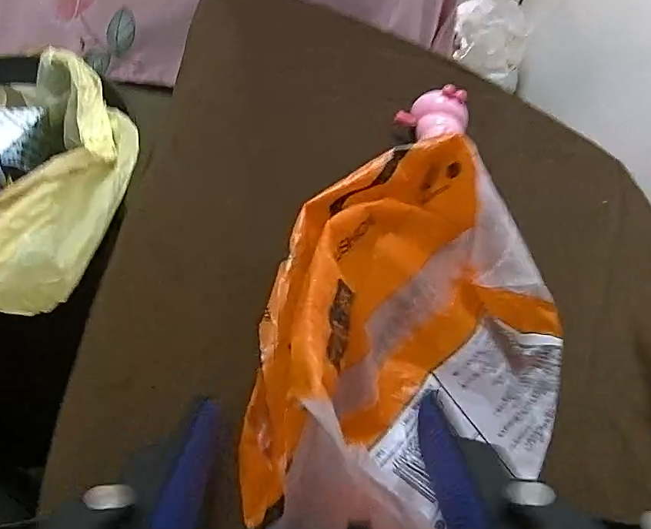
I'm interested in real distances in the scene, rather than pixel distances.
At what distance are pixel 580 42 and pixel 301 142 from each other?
1.653 m

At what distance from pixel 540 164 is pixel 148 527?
40.3 cm

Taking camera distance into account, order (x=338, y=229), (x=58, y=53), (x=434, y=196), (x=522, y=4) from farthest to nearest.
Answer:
(x=522, y=4) → (x=58, y=53) → (x=434, y=196) → (x=338, y=229)

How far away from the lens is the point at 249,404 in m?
0.131

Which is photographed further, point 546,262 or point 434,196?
point 546,262

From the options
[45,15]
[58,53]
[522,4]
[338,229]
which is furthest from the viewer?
[522,4]

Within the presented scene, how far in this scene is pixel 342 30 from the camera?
1.290 ft

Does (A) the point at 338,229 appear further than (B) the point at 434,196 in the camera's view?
No

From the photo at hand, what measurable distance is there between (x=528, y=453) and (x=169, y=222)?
164mm

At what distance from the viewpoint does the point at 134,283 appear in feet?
0.501

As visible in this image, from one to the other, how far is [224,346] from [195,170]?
0.086 metres

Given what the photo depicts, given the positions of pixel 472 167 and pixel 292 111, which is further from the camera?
pixel 292 111

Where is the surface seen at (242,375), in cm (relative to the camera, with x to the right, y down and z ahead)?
(-2.6, 3.5, 14.6)

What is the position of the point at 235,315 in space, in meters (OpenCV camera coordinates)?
(-0.031, 0.017, 0.160)

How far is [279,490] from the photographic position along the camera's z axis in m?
0.106

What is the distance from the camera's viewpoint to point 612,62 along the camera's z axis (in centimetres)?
119.0

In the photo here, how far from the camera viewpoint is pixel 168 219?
0.575 feet

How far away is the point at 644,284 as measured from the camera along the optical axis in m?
0.327

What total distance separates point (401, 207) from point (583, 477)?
0.145 metres

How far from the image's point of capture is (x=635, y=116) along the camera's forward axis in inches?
41.97

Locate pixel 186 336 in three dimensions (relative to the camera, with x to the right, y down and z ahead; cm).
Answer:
(-4.5, 2.3, 14.8)

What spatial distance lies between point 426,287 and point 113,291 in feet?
0.349

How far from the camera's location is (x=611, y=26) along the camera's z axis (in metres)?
1.208
